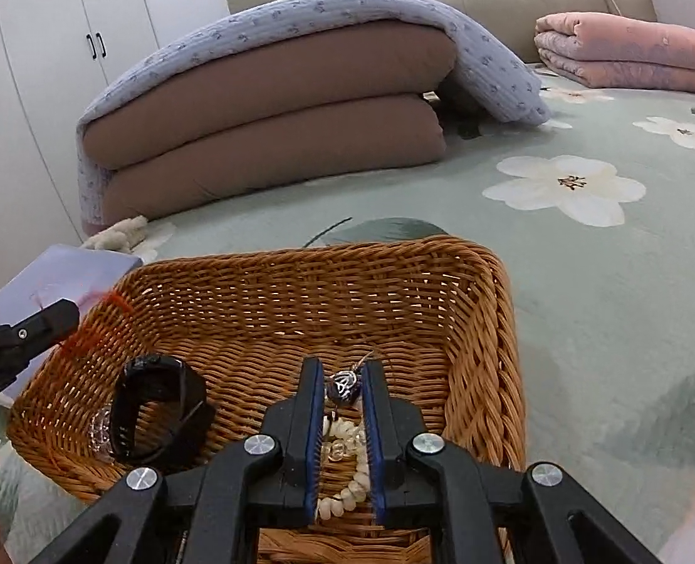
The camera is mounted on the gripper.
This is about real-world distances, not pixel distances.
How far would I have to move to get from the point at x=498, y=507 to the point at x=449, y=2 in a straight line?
162.6 cm
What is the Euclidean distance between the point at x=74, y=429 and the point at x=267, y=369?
15.1 cm
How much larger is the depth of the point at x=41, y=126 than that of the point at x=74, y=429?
76.5 cm
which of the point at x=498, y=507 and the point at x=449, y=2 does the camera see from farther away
the point at x=449, y=2
